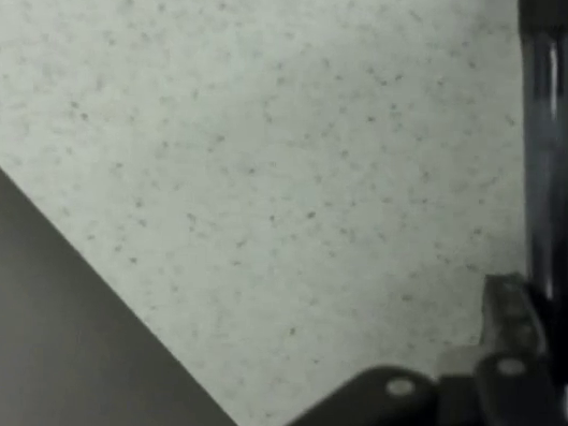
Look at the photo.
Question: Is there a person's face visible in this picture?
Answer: No, there's no face in view.

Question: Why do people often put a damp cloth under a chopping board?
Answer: It stops the board from sliding around while they cut.

Question: Is the point at (547, 82) out past 0.08 m from the camera?
Answer: yes

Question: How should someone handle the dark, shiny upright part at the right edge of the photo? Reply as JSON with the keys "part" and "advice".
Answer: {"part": "dark, shiny upright part at the right edge", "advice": "Avoid knocking or pulling on it, and keep fingers clear of the jointed pieces near its lower end."}

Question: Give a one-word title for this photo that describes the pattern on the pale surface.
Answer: Speckled

